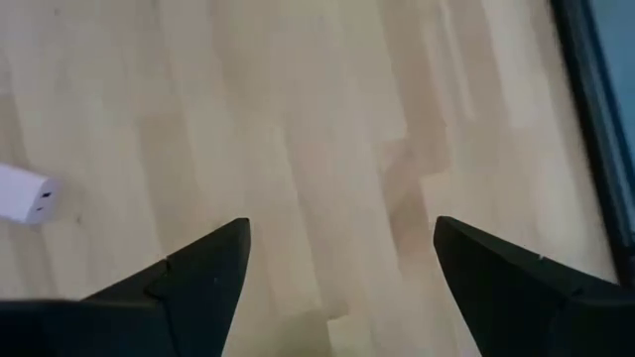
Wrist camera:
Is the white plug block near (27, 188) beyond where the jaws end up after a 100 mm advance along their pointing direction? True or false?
True.
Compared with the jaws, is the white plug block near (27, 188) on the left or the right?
Pretty sure it's left.
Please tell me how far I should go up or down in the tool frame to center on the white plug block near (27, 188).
You'd move 48 mm down.
